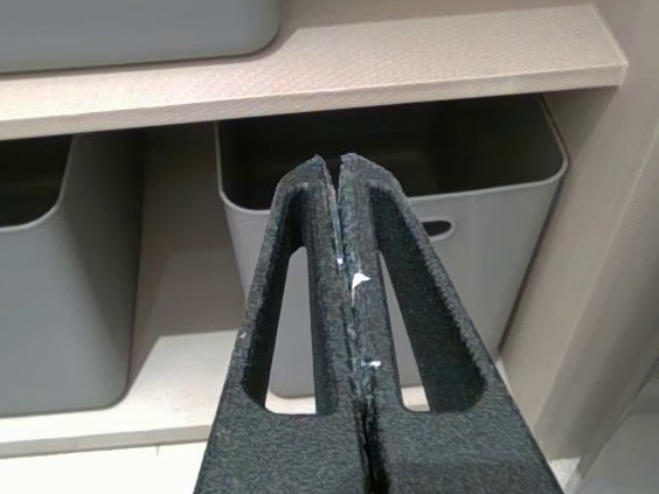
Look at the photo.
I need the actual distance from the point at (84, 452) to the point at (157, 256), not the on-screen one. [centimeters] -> About 23.2 centimeters.
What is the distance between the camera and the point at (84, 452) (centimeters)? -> About 77.3 centimeters.
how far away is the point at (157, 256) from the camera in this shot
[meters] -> About 0.880 meters.
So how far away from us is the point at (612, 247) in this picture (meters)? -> About 0.522 meters.
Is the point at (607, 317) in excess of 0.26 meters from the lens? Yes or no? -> Yes.
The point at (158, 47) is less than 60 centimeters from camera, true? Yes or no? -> Yes.
